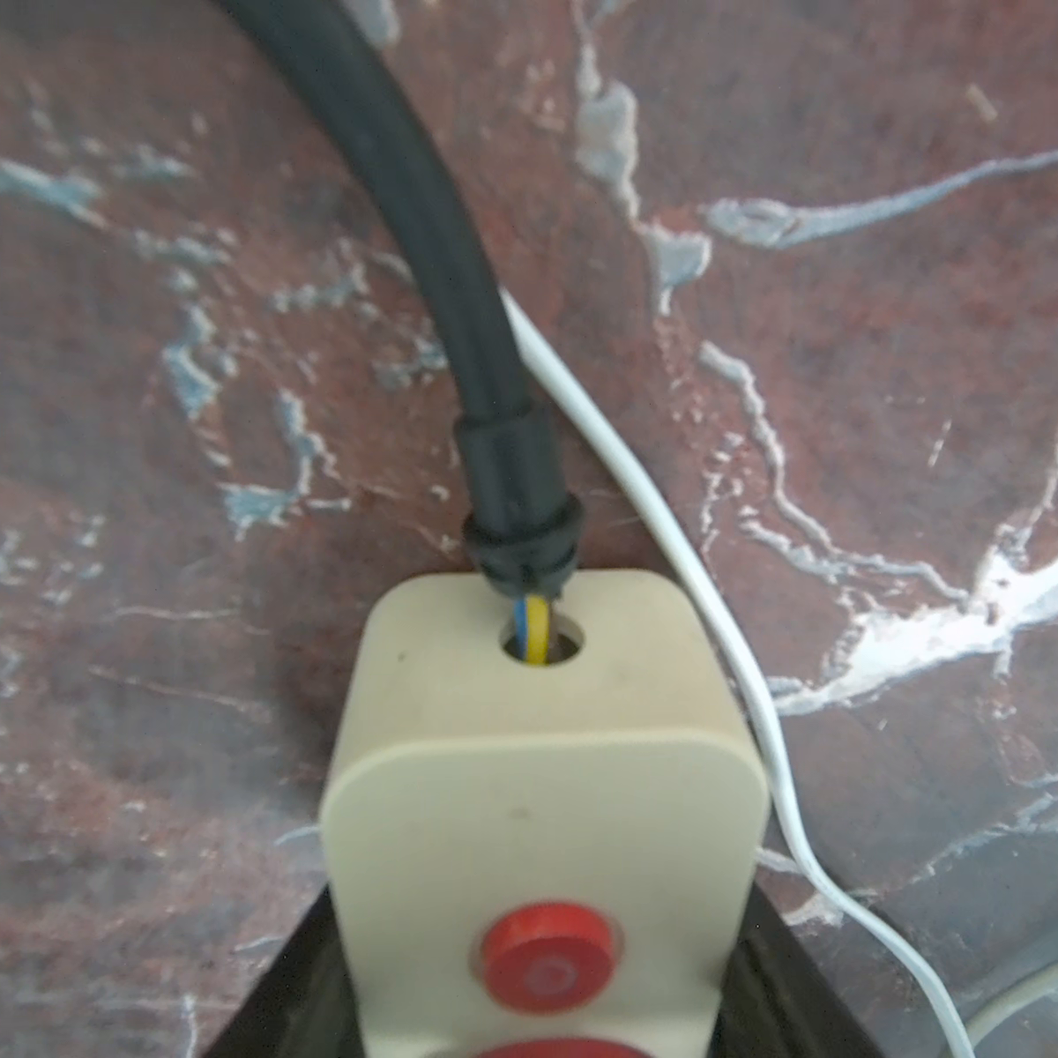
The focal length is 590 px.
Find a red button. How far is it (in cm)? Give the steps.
Position in the image: (546, 953)
Edge pixels: (481, 963), (615, 952)
Size in the image = sqrt((615 - 481)**2 + (963 - 952)**2) = 134 px
Actual size ~ 1.5 cm
Distance from the camera = focal length * actual size / size in the image = 590 * 1.5 / 134 = 6.6 cm
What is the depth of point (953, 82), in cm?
6.5
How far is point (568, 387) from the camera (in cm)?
7.1
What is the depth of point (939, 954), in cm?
14.5
